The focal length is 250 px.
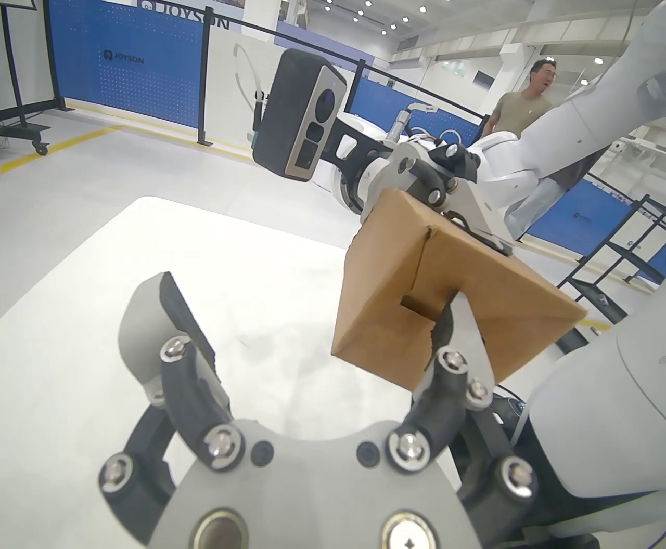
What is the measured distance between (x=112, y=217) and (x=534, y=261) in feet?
13.888

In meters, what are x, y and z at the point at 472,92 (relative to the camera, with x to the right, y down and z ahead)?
(2.709, -3.282, 4.139)

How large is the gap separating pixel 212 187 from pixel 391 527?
91.19 inches

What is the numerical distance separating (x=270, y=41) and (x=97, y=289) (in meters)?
3.007

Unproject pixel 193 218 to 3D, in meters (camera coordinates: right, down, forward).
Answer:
(-0.278, -0.136, 0.549)

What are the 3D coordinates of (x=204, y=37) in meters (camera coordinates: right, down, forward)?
(-1.040, -2.209, 2.111)

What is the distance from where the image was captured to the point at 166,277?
97 millimetres

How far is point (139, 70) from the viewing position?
2256mm

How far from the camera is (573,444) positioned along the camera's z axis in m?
0.306

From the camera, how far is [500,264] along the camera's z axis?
3.94 inches

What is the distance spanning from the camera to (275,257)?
0.540m

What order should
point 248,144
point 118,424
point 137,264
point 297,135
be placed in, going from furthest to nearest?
point 248,144
point 137,264
point 118,424
point 297,135

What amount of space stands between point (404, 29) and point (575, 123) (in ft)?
20.885

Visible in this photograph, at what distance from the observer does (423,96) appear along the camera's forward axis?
2595mm

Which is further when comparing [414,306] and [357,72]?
[357,72]

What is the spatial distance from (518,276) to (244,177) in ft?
8.644

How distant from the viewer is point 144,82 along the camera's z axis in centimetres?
232.7

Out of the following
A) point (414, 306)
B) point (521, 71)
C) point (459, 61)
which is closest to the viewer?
point (414, 306)

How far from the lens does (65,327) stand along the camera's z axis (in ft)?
0.947

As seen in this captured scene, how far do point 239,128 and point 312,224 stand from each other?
1.575m

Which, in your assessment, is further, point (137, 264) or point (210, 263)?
point (210, 263)

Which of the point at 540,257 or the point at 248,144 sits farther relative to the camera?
the point at 540,257

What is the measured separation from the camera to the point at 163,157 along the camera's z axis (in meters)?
2.197
